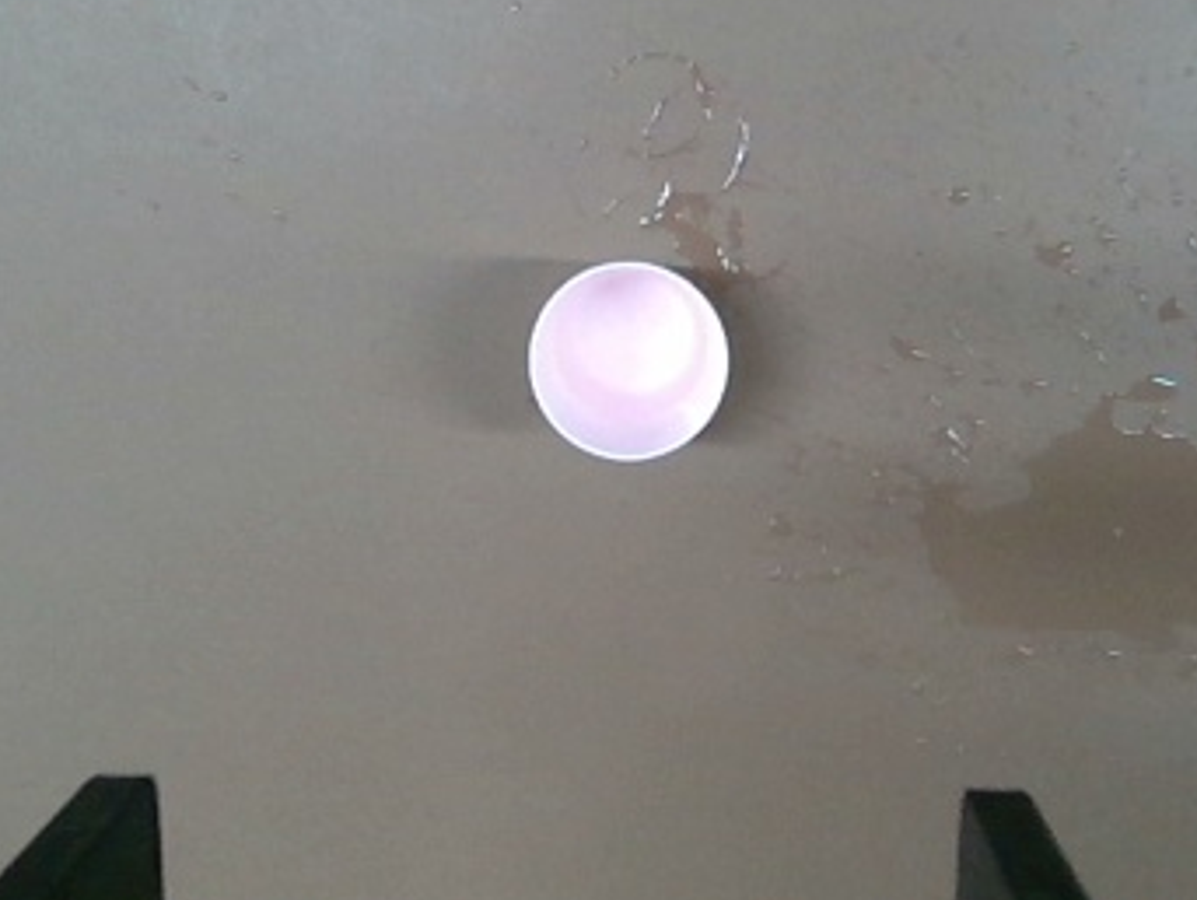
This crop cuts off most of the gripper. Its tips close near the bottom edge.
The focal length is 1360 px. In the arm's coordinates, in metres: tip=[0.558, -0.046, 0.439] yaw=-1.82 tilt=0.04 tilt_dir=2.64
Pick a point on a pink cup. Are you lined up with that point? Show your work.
Pink cup: pixel (624, 351)
Going straight down, the gripper lands at: (635, 372)
Gap right in the image: about -0.004 m
Gap up in the image: about 0.009 m
Image right, in the arm's axes = (cos(yaw), sin(yaw)) = (cos(-1.82), sin(-1.82)) = (-0.247, -0.969)
Image up, in the arm's axes = (-sin(yaw), cos(yaw)) = (0.969, -0.247)
Move = gap right * image right + gap up * image up = -0.004 * (-0.247, -0.969) + 0.009 * (0.969, -0.247) = (0.010, 0.002) m
New position = tip + move = (0.558, -0.046) + (0.010, 0.002) = (0.568, -0.044) m
Distance to move = sqrt(0.010^2 + 0.002^2) = 0.010 m
Lined up (within 0.02 m)? 0.010 < 0.02, so yes
